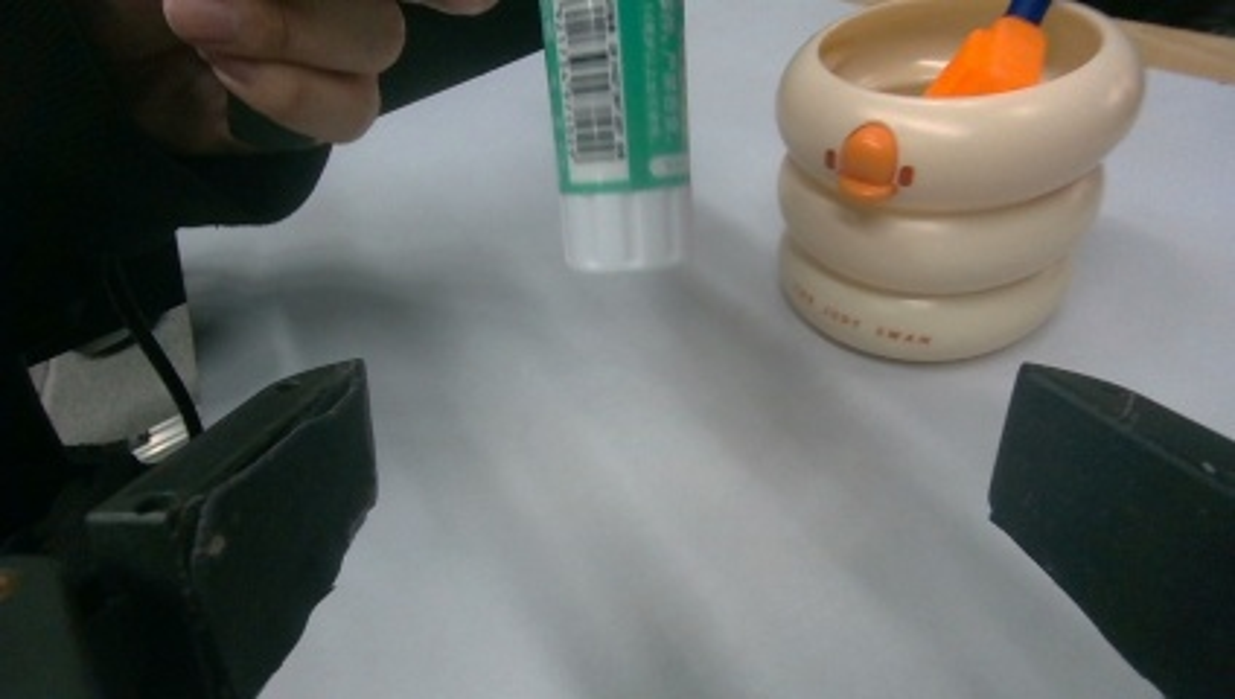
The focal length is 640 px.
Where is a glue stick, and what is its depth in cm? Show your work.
Location: (616, 39)
Endpoints: (556, 136), (687, 131)
Apparent size = √((687 − 556)² + (136 − 131)²) = 131 px
Actual size ≈ 2.3 cm
Distance = focal length × actual size ÷ apparent size = 640 × 2.3 ÷ 131 = 11.2 cm
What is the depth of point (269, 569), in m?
0.064
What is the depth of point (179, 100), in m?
0.204
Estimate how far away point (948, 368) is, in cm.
22.9
